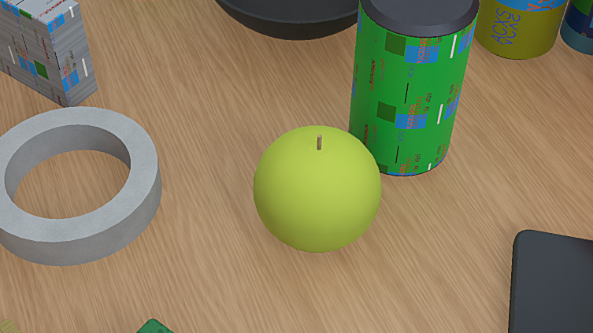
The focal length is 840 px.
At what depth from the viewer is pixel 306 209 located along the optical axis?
45.1 centimetres

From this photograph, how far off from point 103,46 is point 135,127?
0.12 metres

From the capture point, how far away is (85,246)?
47.9 centimetres

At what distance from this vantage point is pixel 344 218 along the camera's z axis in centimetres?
45.5

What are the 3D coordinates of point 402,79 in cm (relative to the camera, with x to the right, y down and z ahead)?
(5.9, -4.8, 47.1)

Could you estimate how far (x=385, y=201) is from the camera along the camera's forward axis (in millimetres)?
524

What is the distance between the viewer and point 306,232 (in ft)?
1.50

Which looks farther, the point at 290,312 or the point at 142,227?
the point at 142,227

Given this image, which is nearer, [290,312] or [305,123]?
[290,312]

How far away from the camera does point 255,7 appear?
642mm

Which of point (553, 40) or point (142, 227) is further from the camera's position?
point (553, 40)

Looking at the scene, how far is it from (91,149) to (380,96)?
0.20 m

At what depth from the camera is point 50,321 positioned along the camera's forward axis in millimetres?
464

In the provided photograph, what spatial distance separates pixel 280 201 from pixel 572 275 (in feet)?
0.56

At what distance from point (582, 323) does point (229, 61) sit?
0.30 metres

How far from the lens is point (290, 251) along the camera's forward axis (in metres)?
0.50

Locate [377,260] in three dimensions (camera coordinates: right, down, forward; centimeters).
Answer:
(4.8, 5.5, 49.4)
